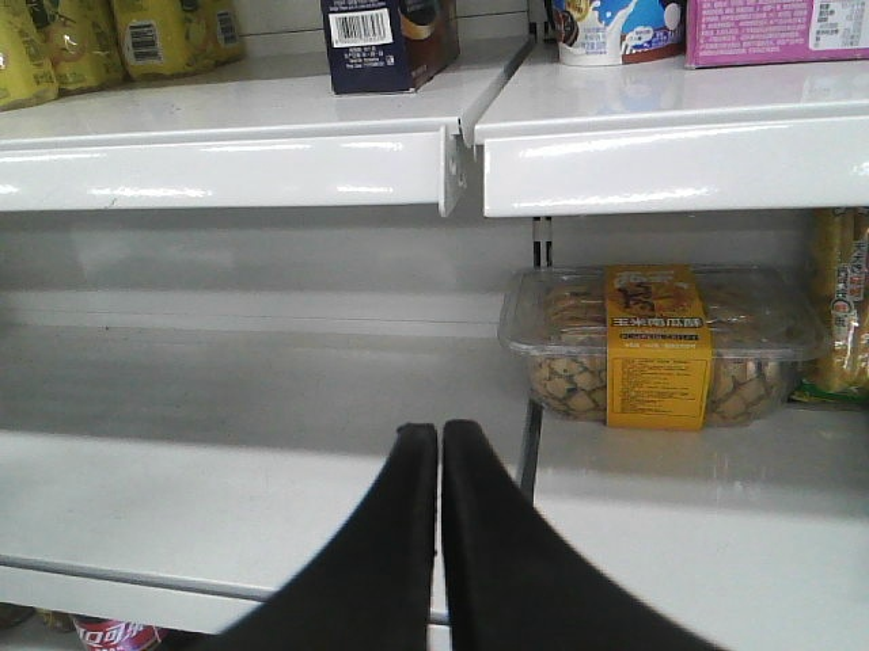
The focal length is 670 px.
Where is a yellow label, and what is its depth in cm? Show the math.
Location: (659, 346)
Edge pixels: (607, 348), (711, 346)
Apparent size = √((711 - 607)² + (348 - 346)²) = 104 px
Physical size ≈ 7.4 cm
Depth = focal length × physical size / apparent size = 670 × 7.4 / 104 = 47.7 cm
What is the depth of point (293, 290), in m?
0.73
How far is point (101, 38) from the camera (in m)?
0.49
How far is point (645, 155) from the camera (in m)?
0.23
